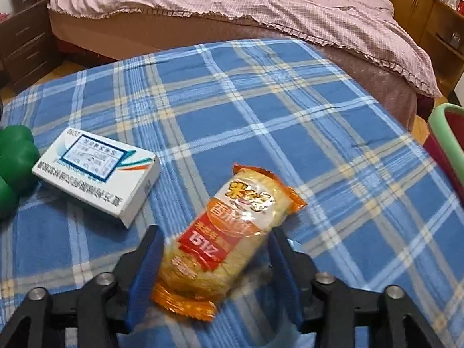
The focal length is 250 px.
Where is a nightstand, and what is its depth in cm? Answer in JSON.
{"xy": [23, 60], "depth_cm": 104.3}
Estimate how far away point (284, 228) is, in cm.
14.6
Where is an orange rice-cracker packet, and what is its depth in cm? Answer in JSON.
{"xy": [205, 260], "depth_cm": 11.4}
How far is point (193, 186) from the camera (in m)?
0.16
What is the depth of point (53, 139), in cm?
18.5
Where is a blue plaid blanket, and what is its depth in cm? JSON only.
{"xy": [382, 218], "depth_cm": 15.0}
